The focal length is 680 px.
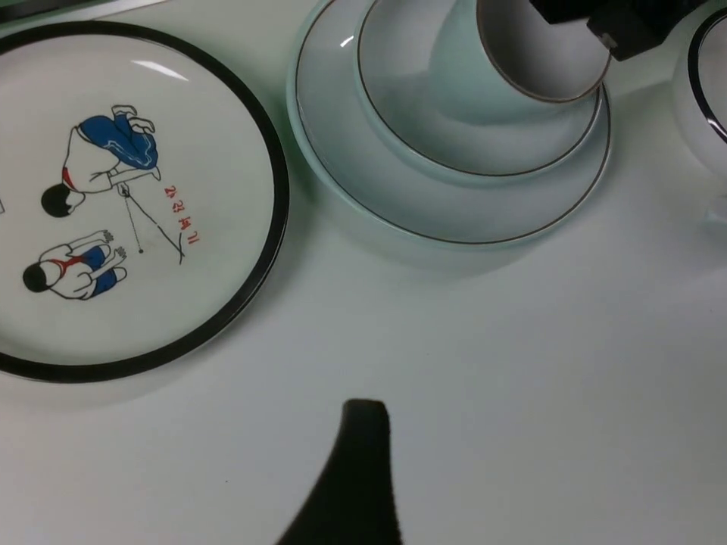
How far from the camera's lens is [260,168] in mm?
342

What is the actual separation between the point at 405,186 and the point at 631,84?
0.560 ft

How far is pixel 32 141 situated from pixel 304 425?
19.6 cm

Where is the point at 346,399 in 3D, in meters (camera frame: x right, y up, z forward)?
(-0.008, -0.061, 0.329)

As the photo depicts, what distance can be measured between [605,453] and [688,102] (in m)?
0.187

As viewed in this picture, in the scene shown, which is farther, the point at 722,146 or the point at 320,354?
the point at 722,146

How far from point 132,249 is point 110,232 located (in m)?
0.014

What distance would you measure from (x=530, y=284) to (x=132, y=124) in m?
0.225

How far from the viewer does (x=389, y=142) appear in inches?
13.11

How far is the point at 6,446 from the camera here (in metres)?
0.292

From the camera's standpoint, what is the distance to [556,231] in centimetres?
38.5

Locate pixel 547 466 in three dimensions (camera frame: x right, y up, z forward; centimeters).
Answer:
(8.9, -9.4, 33.8)

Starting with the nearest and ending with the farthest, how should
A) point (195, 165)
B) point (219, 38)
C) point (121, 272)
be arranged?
point (121, 272)
point (195, 165)
point (219, 38)

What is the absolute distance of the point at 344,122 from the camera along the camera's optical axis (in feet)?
1.215

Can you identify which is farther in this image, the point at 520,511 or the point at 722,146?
the point at 722,146

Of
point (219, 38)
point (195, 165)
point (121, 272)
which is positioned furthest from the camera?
point (219, 38)

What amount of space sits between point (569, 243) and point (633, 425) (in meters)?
0.100

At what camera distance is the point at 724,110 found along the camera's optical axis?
0.405m

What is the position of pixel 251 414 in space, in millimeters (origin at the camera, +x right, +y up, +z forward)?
(-53, -67, 318)

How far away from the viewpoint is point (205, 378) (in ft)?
1.049

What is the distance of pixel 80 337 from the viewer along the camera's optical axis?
30.8 cm

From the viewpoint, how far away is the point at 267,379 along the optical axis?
0.325 metres

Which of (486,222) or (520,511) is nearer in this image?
(520,511)
